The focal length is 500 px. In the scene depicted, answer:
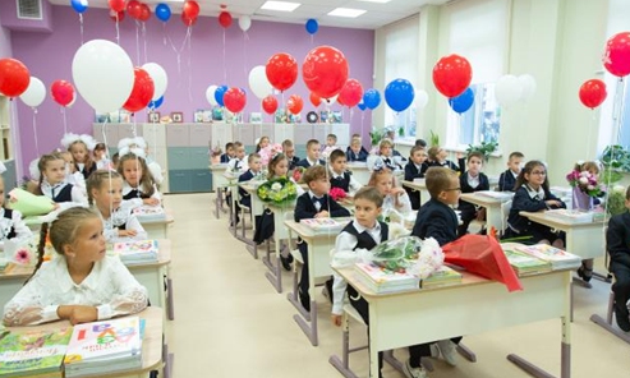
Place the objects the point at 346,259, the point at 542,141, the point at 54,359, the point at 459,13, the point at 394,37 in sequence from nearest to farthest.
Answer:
1. the point at 54,359
2. the point at 346,259
3. the point at 542,141
4. the point at 459,13
5. the point at 394,37

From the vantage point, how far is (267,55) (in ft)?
37.1

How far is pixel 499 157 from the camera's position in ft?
25.8

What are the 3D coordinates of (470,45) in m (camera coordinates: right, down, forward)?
(2.64, -2.40, 8.55)

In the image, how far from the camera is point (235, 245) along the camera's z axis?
6.00 m

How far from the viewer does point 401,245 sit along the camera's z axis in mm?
2372

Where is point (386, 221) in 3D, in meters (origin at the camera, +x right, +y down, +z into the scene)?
(0.47, 0.22, 3.21)

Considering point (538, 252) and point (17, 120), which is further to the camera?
point (17, 120)

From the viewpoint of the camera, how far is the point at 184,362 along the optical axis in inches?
121

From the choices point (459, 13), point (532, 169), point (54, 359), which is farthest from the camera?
point (459, 13)

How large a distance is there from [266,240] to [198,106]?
20.1 ft

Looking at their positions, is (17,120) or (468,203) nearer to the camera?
(468,203)

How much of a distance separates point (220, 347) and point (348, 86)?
403 centimetres

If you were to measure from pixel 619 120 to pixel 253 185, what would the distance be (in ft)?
14.8

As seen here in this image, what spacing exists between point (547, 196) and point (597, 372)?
2256 millimetres

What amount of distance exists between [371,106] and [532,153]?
290 cm

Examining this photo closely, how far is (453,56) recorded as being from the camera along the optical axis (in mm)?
5055

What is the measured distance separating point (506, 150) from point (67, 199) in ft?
19.9

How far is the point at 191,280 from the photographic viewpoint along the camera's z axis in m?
4.73

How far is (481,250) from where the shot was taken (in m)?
2.36

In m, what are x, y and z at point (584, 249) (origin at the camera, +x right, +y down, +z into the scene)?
(2.20, 0.50, 3.97)

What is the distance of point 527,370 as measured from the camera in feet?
9.30

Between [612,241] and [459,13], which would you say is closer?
[612,241]
